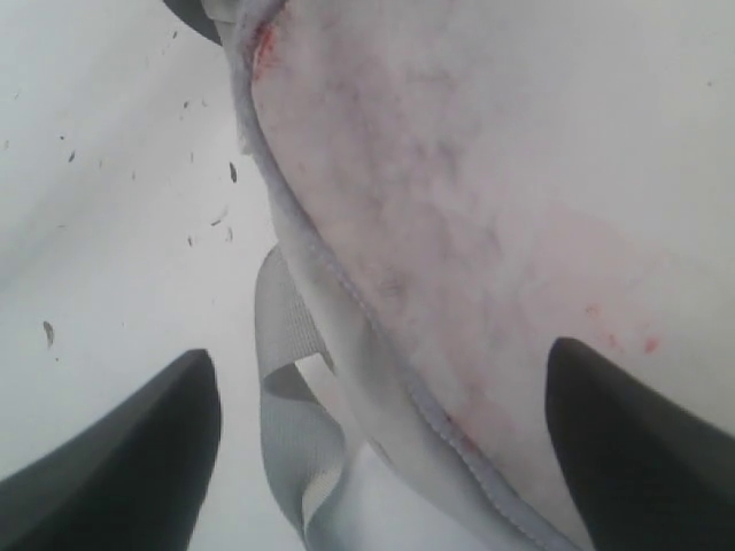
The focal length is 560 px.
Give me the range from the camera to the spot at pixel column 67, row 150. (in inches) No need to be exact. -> ~10 inches
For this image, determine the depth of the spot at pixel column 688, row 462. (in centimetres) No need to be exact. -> ~7 centimetres
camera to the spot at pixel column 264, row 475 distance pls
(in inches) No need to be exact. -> ~10 inches
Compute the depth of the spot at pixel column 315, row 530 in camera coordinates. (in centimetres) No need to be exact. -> ~24 centimetres
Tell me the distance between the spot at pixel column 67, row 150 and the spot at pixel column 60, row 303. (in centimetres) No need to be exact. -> ~7 centimetres
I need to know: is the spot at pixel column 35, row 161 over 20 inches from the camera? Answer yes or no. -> no
